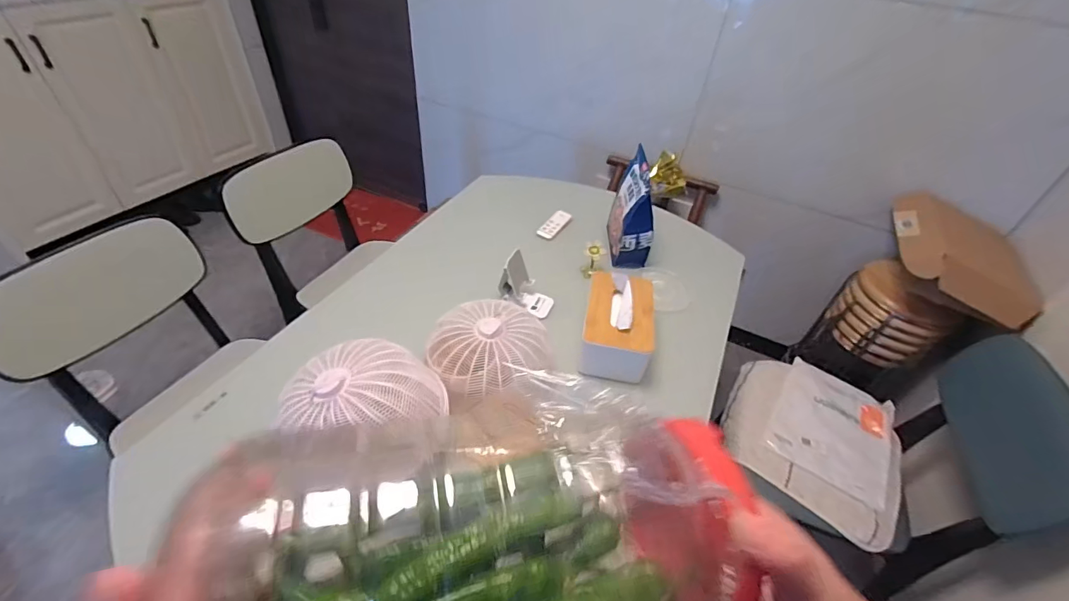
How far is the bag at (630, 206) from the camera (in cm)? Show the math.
Edges: (638, 145), (637, 268)
Real span parallel to the image plane ≈ 30.0 cm
Apparent span = sqrt((638 - 637)^2 + (268 - 145)^2) = 123 px
Focal length ≈ 450 px
Depth = focal length * real span / apparent span = 450 * 30.0 / 123 = 109.8 cm
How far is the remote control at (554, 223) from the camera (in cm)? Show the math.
Edges: (566, 212), (541, 238)
Real span parallel to the image plane ≈ 9.7 cm
Apparent span = sqrt((566 - 541)^2 + (238 - 212)^2) = 36 px
Depth = focal length * real span / apparent span = 450 * 9.7 / 36 = 121.2 cm
